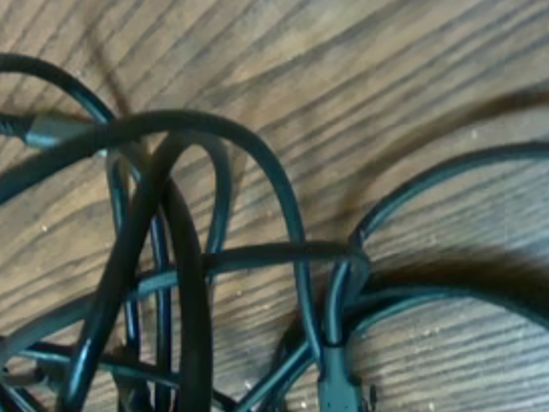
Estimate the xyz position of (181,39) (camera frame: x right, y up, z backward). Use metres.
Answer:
(-0.025, 0.044, -0.172)

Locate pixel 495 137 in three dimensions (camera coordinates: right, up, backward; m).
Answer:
(0.050, 0.015, -0.152)

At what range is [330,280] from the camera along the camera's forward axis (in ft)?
0.552

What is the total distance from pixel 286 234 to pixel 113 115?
0.062m

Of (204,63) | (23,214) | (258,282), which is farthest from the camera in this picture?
(23,214)

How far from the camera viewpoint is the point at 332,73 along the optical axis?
16.0cm

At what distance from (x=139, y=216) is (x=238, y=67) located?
0.239ft

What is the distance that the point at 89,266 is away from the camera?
0.222 metres

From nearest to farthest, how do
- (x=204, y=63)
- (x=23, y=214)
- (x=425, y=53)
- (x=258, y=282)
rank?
(x=425, y=53)
(x=204, y=63)
(x=258, y=282)
(x=23, y=214)

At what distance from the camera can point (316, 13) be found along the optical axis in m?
0.156

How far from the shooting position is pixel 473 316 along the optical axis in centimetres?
17.3

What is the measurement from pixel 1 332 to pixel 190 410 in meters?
0.195

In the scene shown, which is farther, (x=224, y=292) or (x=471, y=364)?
(x=224, y=292)

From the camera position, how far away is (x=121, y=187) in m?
0.197

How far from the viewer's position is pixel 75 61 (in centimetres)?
18.9

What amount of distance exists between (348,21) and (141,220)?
7.5 centimetres

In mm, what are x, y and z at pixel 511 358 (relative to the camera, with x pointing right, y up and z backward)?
(62, -40, -173)

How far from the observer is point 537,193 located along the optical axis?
0.503 feet

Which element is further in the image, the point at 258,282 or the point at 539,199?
the point at 258,282

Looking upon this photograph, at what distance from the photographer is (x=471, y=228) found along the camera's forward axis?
16.3 centimetres

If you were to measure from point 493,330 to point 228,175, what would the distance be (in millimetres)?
82

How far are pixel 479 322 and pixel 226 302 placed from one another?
0.076 metres

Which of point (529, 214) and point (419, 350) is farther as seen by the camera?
point (419, 350)
